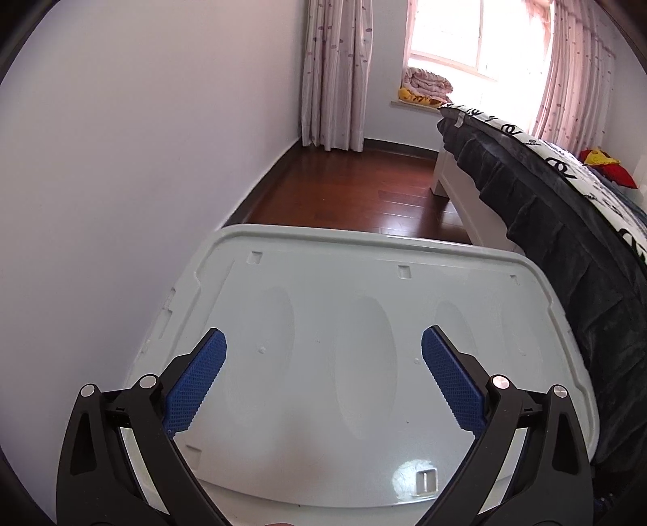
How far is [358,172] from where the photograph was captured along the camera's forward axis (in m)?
1.525

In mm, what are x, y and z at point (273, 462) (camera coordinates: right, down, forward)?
(-48, 183, 172)

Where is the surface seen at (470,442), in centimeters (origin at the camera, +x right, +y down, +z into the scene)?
(15.4, 19.0, 17.9)

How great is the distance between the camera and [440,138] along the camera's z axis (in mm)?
1734

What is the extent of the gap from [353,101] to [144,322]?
5.898 ft

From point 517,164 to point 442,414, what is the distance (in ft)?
2.294

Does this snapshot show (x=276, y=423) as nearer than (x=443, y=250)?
Yes

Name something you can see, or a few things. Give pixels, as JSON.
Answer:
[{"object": "bed", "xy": [566, 226]}]

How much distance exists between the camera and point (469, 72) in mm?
1383

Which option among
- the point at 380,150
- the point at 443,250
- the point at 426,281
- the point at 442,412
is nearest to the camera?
the point at 442,412

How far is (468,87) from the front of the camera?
57.53 inches

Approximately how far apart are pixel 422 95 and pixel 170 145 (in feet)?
6.124

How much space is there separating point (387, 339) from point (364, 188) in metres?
1.206

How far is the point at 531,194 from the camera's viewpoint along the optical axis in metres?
0.448

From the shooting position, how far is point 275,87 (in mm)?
1077

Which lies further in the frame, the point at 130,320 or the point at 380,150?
the point at 380,150

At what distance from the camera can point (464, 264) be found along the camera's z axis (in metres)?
0.380

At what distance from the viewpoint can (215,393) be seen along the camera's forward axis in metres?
0.218
